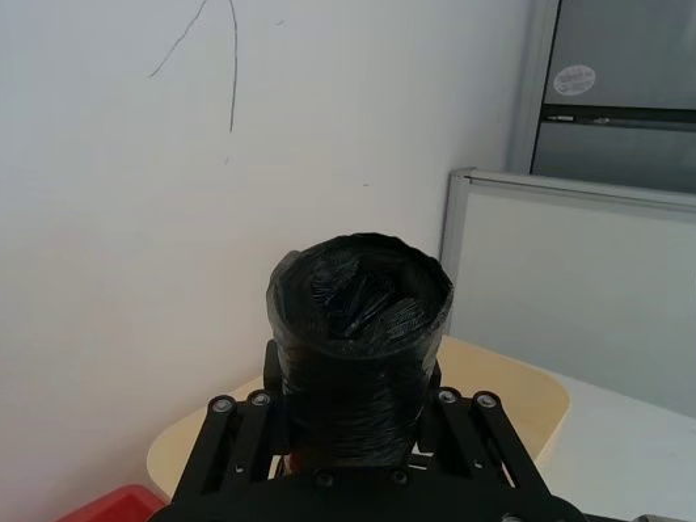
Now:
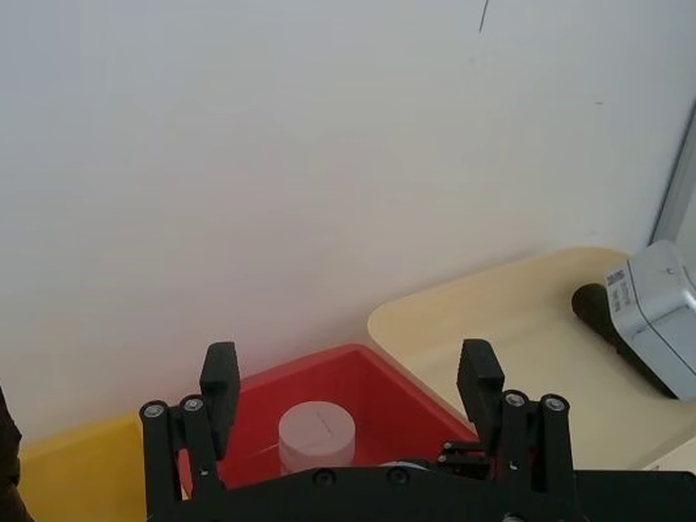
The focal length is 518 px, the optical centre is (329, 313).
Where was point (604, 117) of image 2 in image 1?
[372, 198]
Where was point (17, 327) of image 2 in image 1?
out of view
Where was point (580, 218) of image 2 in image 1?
hidden
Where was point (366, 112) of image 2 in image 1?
[103, 226]
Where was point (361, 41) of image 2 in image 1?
[81, 152]
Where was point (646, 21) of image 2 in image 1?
[393, 113]
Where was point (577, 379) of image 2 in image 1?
hidden
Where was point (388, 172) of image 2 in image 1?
[145, 285]
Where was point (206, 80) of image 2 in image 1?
out of view
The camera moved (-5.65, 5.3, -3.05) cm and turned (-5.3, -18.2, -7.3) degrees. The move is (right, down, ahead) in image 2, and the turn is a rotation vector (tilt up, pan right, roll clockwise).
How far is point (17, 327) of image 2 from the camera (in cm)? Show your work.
Same point in image 1: out of view, so can't triangulate
Depth by eye: about 32.4 cm
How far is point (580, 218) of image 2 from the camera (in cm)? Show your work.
Same point in image 1: hidden, so can't triangulate
Depth by eye: about 66.3 cm
